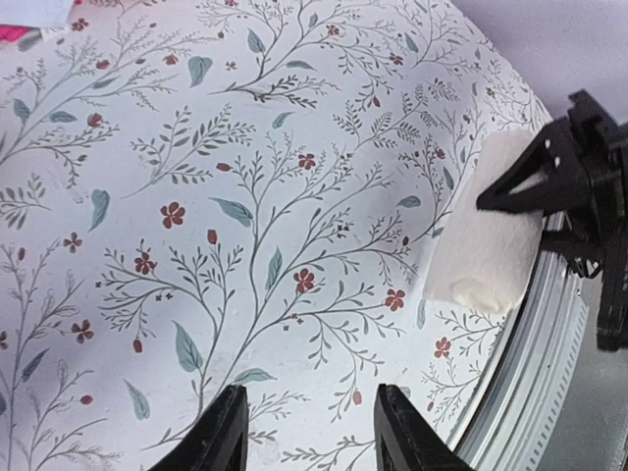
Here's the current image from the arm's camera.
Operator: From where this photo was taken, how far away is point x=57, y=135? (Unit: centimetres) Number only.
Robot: 18.0
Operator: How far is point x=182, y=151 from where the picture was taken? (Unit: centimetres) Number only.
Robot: 21.1
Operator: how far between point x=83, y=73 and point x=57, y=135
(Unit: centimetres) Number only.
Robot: 5.7
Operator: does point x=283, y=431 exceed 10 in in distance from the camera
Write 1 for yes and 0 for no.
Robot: 0
